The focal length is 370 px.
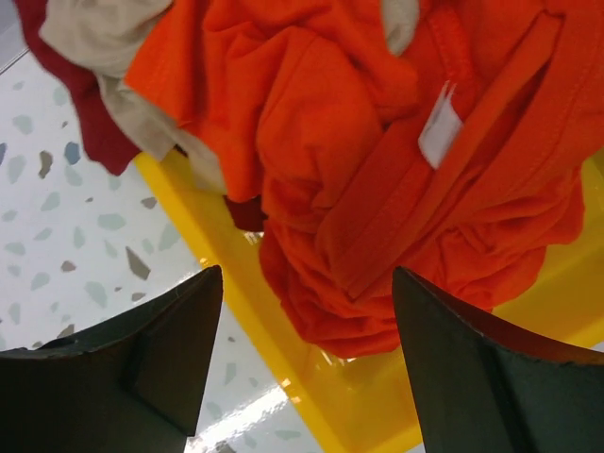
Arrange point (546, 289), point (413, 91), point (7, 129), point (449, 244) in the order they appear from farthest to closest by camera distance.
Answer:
1. point (7, 129)
2. point (546, 289)
3. point (449, 244)
4. point (413, 91)

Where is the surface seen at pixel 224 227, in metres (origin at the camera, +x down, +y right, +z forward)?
(-0.003, -0.050, 0.218)

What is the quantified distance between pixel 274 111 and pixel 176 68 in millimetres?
49

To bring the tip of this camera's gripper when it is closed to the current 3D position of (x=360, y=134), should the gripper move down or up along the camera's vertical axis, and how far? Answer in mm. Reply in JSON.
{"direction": "up", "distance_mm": 59}

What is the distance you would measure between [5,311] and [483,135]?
1.106 feet

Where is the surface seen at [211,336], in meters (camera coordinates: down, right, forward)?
(0.037, -0.035, 0.133)

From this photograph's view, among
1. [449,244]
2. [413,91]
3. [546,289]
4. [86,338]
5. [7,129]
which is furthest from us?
[7,129]

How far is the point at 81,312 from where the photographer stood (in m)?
0.269

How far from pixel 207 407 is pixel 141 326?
216 mm

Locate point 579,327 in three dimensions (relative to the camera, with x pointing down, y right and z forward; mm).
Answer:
(50, 144, 195)

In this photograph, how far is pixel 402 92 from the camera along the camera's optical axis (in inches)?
6.06

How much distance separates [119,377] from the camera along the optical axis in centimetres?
7.0

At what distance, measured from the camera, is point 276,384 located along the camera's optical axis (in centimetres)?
26.6

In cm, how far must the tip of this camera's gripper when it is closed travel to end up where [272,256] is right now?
7.3

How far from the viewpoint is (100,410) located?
6.4 cm

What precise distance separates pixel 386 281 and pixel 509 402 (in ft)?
0.408

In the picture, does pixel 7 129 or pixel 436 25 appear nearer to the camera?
pixel 436 25

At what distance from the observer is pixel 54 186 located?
263mm

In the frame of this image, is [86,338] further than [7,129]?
No

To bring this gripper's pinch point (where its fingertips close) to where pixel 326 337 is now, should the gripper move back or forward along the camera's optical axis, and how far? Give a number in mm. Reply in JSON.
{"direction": "forward", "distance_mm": 70}

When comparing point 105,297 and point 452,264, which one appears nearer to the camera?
point 452,264

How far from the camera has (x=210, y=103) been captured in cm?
17.2

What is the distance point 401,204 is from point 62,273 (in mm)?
247

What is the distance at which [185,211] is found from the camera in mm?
193

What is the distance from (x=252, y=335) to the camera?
200mm

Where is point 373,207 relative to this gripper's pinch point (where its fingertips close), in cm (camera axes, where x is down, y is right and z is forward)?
(-2.9, 3.0, 1.9)

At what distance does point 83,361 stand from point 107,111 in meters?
0.166
